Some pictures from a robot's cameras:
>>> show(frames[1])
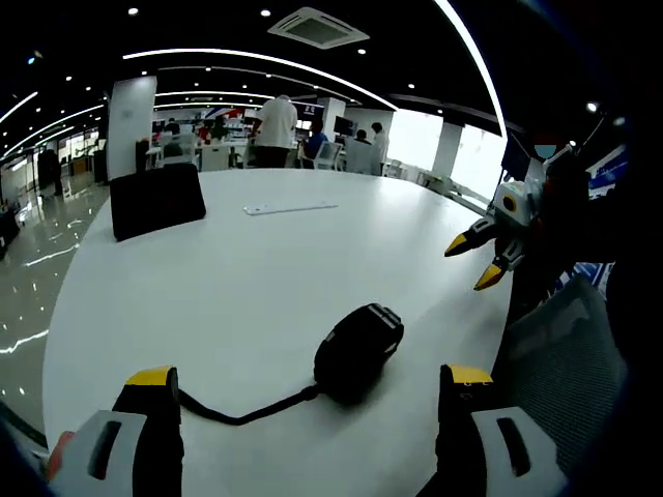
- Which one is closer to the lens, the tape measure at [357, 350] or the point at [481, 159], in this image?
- the tape measure at [357, 350]
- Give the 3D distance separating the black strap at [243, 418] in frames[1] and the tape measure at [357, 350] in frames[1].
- approx. 12.2cm
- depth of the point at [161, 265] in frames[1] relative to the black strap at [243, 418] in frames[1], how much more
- approx. 14.2cm
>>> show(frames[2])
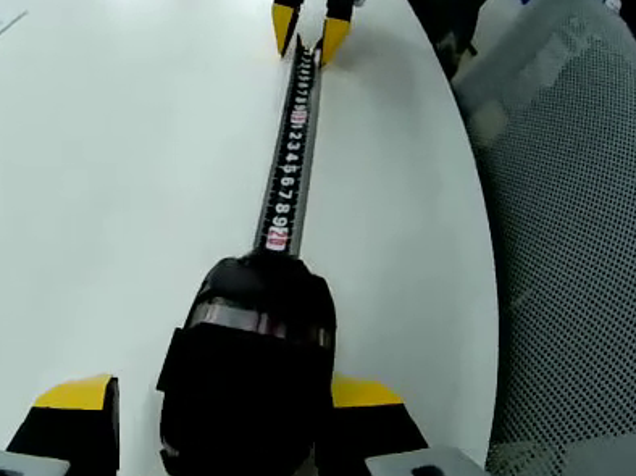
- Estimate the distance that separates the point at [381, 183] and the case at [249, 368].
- approx. 18.5cm
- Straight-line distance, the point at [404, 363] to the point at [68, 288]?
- approx. 19.0cm
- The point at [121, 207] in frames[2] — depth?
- approx. 18.2cm
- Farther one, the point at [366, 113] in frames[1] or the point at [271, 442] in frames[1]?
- the point at [366, 113] in frames[1]
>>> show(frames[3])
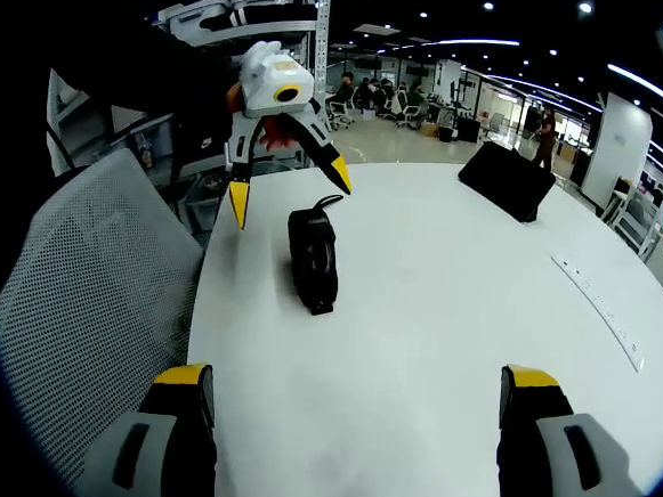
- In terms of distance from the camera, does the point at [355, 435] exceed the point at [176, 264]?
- no
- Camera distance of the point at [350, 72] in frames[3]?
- approx. 439.9cm
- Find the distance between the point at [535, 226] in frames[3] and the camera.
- approx. 39.6cm
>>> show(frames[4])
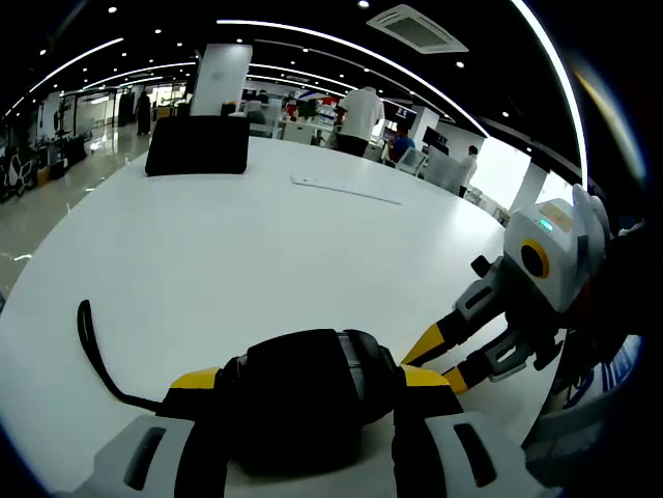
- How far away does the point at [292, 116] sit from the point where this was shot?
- approx. 314.3cm
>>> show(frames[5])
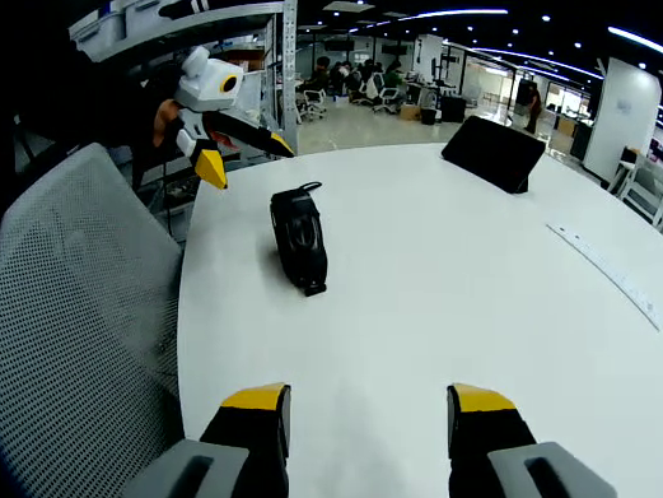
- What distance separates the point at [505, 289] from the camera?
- approx. 26.7cm
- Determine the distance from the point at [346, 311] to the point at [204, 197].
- approx. 38.2cm
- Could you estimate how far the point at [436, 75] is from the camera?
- approx. 440.8cm
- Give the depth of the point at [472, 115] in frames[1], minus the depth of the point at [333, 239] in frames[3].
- 334.0cm
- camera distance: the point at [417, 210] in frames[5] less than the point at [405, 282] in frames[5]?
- no
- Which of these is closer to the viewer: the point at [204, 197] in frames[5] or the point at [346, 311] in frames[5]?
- the point at [346, 311] in frames[5]
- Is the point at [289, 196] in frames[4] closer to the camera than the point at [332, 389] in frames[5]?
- no
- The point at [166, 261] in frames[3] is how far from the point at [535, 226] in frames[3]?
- approx. 68.2cm
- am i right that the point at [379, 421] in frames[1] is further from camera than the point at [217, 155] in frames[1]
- no
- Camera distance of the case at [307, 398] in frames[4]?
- approx. 6.6cm
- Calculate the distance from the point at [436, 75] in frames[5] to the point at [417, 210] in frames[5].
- approx. 566.0cm
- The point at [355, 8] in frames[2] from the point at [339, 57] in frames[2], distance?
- approx. 16.0cm
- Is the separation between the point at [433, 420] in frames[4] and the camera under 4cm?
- no
